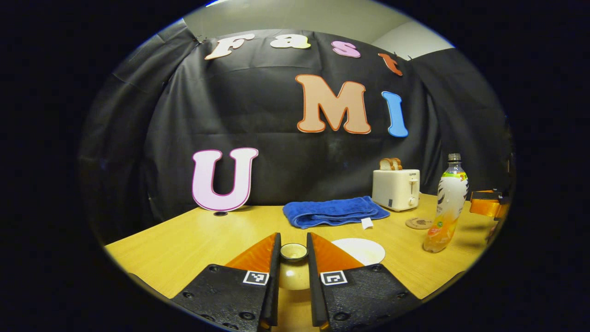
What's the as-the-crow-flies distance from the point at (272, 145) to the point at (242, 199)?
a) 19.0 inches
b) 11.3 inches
b)
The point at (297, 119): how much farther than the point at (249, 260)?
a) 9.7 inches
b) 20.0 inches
b)
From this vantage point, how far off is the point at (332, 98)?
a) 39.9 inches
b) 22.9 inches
b)
